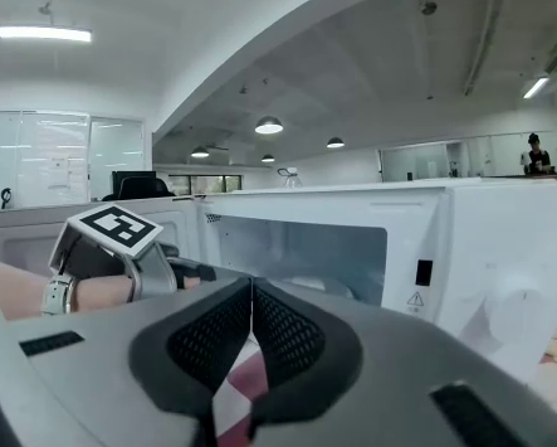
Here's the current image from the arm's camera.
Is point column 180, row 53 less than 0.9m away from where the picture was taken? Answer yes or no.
no

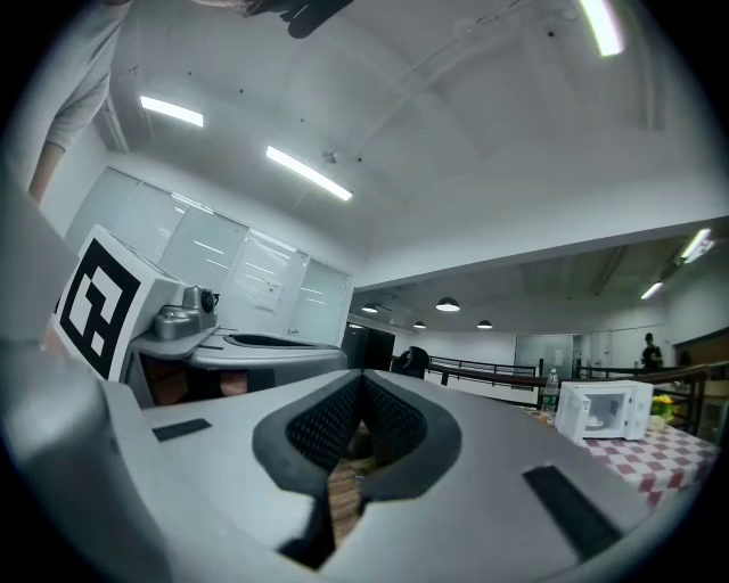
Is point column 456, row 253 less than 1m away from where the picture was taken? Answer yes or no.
no

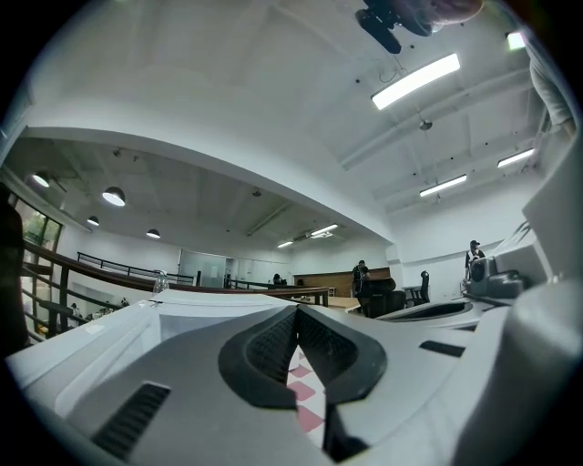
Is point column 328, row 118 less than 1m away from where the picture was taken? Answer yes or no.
no

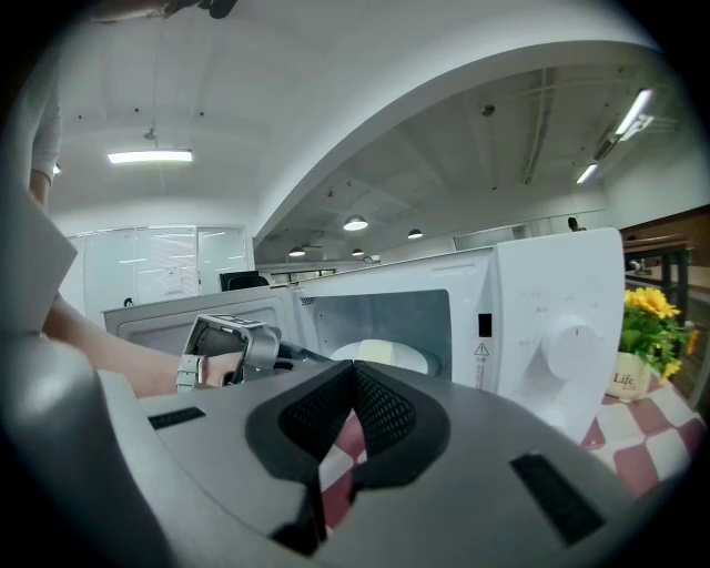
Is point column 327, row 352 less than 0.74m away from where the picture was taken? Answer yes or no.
yes

